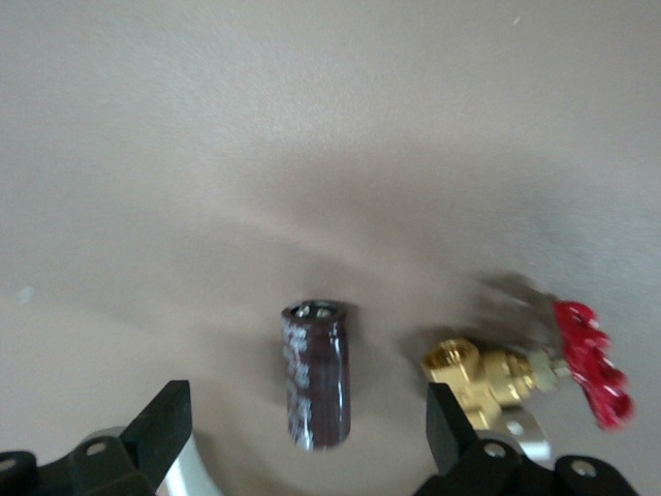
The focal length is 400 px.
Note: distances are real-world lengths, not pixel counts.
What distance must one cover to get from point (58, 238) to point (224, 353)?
0.099 meters

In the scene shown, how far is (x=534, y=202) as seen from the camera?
0.574ft

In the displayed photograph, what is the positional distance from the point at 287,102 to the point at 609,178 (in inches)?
5.62

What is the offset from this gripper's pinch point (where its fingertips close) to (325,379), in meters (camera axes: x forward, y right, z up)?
(0.013, 0.007, 0.006)

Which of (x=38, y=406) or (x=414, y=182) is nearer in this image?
(x=414, y=182)

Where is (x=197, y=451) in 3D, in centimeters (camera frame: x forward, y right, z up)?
(21.6, -7.4, -10.8)

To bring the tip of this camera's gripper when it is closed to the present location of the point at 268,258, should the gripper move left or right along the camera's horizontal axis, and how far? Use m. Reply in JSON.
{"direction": "left", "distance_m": 0.021}

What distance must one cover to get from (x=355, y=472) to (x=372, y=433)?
0.086ft

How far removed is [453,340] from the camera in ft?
0.612

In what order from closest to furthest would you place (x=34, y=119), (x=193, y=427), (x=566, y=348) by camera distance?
(x=566, y=348), (x=34, y=119), (x=193, y=427)

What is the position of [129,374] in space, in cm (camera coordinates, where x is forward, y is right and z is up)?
(20.9, -10.7, -6.4)

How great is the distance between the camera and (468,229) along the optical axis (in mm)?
180

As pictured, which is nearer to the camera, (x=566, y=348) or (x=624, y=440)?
(x=566, y=348)

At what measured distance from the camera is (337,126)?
174 millimetres

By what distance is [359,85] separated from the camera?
0.170m

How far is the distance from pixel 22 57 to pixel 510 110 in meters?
0.214

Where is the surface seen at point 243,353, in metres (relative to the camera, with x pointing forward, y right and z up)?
(0.201, -0.046, -0.051)

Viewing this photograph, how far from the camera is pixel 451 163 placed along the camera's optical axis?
0.174 meters

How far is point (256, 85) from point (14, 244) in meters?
0.144

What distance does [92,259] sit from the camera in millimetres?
195

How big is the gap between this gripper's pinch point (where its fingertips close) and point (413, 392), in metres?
0.062

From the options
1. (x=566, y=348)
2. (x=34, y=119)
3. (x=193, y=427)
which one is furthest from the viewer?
(x=193, y=427)

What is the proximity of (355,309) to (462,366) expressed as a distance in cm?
5.4

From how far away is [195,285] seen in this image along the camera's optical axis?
19.5cm

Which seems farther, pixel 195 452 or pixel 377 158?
pixel 195 452

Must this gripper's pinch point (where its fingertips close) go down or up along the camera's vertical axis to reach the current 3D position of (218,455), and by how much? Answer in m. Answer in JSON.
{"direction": "down", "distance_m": 0.048}

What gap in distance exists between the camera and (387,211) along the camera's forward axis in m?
0.180
